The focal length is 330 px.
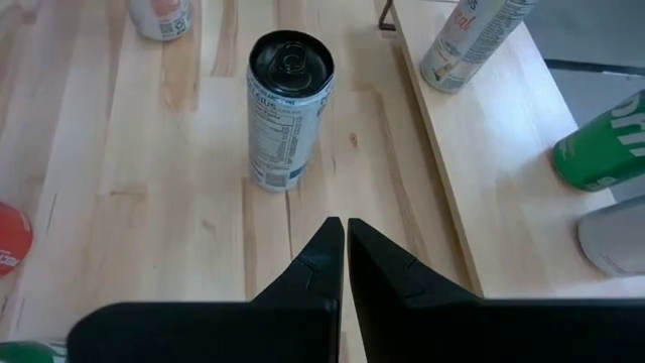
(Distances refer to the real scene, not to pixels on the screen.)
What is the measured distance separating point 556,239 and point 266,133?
299mm

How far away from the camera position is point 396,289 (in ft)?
0.201

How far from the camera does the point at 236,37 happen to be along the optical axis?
409 mm

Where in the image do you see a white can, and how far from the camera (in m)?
(469, 35), 0.306 m

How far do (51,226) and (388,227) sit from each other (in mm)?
313

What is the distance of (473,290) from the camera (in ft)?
1.076

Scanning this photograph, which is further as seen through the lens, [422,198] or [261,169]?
[422,198]

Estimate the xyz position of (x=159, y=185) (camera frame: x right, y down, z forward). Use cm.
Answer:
(-15.7, 0.5, 31.6)

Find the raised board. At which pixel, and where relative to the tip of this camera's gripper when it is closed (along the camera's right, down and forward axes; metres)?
(474, 182), offset (0.145, -0.016, 0.221)

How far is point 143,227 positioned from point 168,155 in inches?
2.97

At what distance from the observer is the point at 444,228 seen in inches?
13.93

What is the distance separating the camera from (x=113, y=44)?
0.371 m

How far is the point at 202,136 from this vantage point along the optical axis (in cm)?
34.5

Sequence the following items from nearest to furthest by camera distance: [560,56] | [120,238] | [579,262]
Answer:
[120,238], [579,262], [560,56]

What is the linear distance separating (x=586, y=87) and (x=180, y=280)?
2.186 meters

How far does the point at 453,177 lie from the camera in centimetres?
32.8

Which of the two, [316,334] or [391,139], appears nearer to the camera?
[316,334]

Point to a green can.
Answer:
(605, 142)

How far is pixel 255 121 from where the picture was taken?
236 millimetres

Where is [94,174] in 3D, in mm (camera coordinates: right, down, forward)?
(-216, -4, 308)
